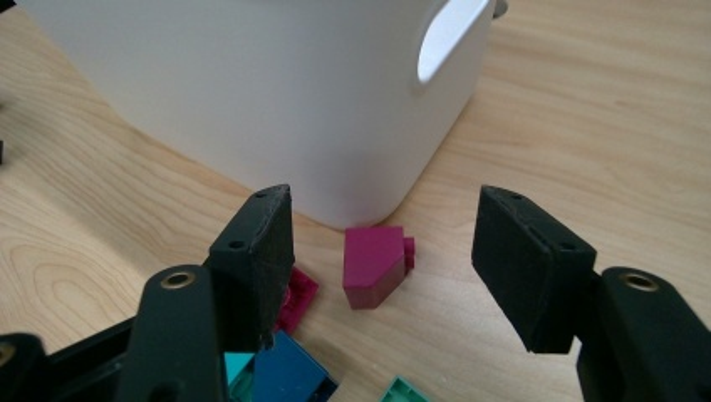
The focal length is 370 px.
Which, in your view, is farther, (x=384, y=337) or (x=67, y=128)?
(x=67, y=128)

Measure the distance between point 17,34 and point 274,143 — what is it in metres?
0.471

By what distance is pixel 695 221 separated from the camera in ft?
0.640

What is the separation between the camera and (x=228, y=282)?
72mm

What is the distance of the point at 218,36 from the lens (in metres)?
0.118

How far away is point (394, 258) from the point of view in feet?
0.564

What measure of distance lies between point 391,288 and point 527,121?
0.504ft

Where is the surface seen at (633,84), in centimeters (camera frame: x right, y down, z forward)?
(19.8, -8.2, 25.6)

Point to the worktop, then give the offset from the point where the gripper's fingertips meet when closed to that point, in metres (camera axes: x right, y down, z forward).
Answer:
(587, 101), offset (0.154, -0.076, 0.140)

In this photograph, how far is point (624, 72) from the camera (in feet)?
0.868

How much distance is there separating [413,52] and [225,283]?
0.337 feet

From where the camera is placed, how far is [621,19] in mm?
300

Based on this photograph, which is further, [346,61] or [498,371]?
[498,371]

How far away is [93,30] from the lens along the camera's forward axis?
0.172 meters

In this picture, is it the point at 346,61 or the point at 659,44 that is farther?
the point at 659,44

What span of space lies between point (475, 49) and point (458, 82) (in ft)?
0.073

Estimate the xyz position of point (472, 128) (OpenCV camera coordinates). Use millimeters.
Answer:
(81, -50, 251)

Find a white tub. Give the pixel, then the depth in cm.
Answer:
(269, 92), 12.9 cm

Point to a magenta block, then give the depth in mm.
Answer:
(376, 267), 170 mm

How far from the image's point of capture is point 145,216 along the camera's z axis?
0.245 metres
